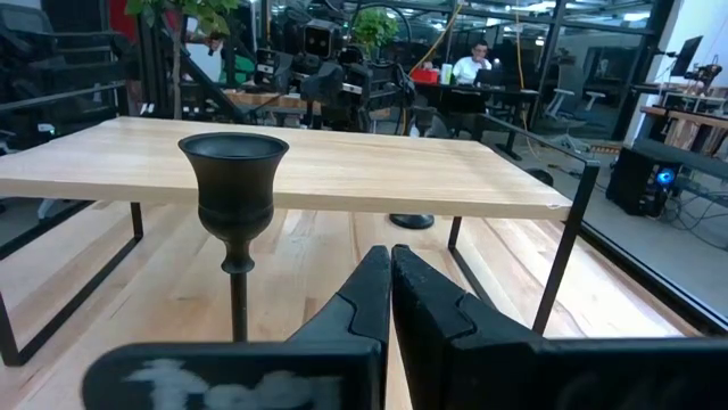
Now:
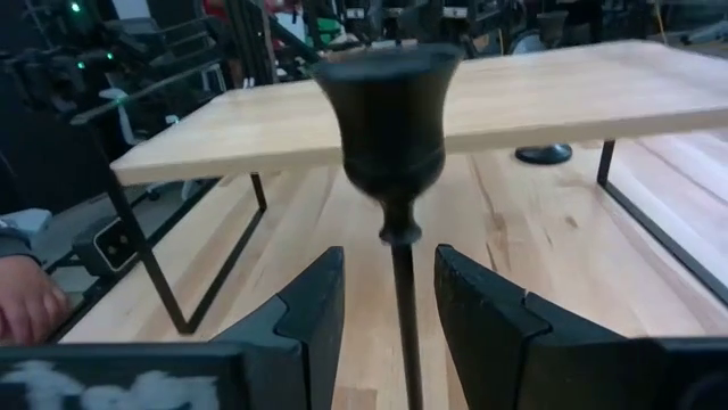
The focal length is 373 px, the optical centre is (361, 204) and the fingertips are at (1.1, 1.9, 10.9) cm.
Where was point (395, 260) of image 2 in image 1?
[232, 286]
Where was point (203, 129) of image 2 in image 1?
[84, 151]
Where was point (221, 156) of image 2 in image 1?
[100, 182]
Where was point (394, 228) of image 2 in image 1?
[234, 260]
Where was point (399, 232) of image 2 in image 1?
[238, 264]
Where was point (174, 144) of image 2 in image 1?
[46, 162]
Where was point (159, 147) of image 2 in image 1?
[27, 163]
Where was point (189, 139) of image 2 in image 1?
[65, 159]
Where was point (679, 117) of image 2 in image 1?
[488, 207]
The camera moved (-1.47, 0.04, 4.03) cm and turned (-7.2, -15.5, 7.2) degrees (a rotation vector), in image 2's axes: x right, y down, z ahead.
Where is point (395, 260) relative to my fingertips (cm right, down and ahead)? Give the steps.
Match in image 1: (232, 286)
Lens distortion: small
With the camera's turn undone = (232, 286) rotated by (7.2, 15.5, -7.2) degrees = (347, 243)
Parallax in x = 347 − 395 = -48 px
Pixels from centre = 347 − 361 = -14 px
Depth = (focal length × move right − pixels from centre × move ahead) ÷ parallax = (373 × (-1.47) − (-14) × 4.03) ÷ (-48) = (-548.31 − (-56.42)) ÷ (-48) = -491.89 ÷ (-48) = 10.2 cm
Right of the camera = (x − centre x) × depth ÷ focal length = (395 − 361) × 10.2 ÷ 373 = 0.9 cm
Down from the camera = (y − centre y) × depth ÷ focal length = (260 − 204) × 10.2 ÷ 373 = 1.5 cm
From the fingertips = (right, down, depth) − fingertips = (0.9, 1.5, 10.2) − (1.1, 1.9, 10.9) = (-0.2, -0.4, -0.7) cm
Between the fingers? yes
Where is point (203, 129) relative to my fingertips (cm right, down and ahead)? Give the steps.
Match in image 1: (84, 151)
Lens distortion: small
With the camera's turn undone = (84, 151) rotated by (7.2, 15.5, -7.2) degrees = (207, 138)
Parallax in y = 138 − 129 = 9 px, too small to triangulate
Depth by eye ≈ 27.5 cm
Right of the camera ≈ -11.8 cm
Down from the camera ≈ -5.6 cm
From the fingertips = (right, down, depth) − fingertips = (-11.8, -5.6, 27.5) − (1.1, 1.9, 10.9) = (-12.9, -7.5, 16.6) cm
Between the fingers? no
